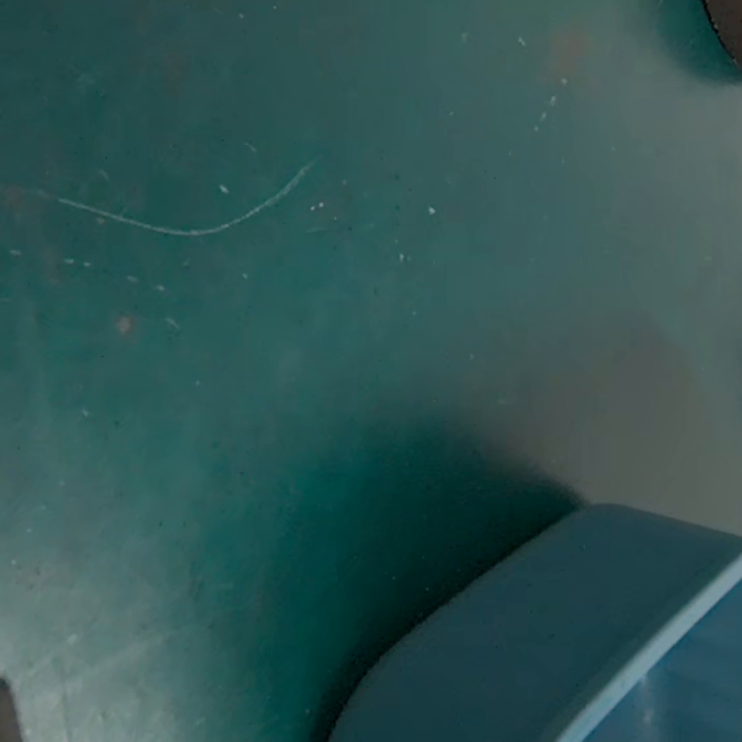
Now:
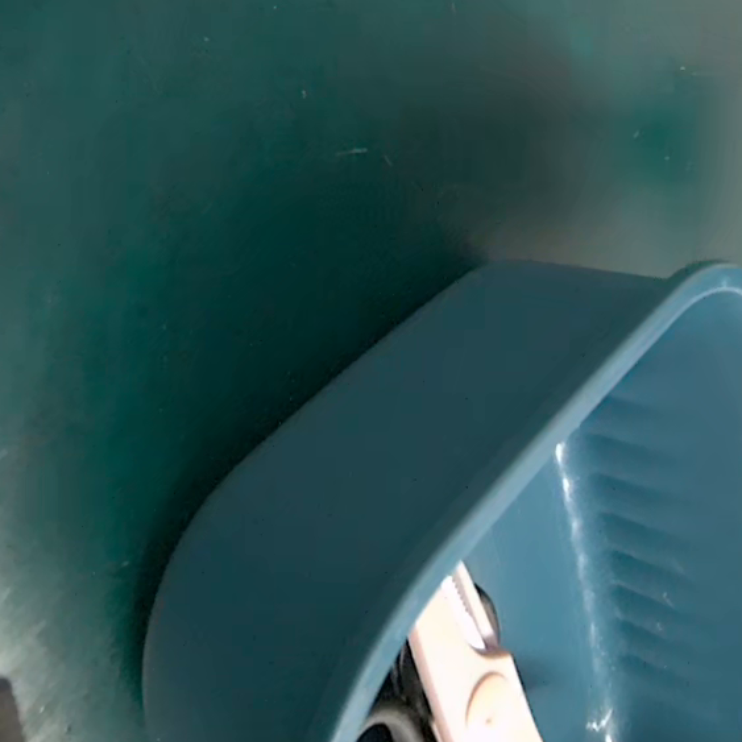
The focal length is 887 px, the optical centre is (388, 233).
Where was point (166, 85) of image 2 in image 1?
[386, 344]
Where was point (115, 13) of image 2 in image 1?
[363, 293]
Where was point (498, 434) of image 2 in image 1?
[616, 640]
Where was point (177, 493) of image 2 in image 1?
[349, 660]
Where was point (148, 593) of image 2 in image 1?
out of view
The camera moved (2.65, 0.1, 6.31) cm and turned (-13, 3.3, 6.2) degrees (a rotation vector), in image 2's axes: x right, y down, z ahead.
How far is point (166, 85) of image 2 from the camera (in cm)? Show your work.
Match in image 1: (386, 344)
Lens distortion: small, but non-square pixels can throw off triangulation
Depth ≈ 15.9 cm
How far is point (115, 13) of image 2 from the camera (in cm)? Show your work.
Match in image 1: (363, 293)
Lens distortion: small, but non-square pixels can throw off triangulation
Depth ≈ 15.0 cm
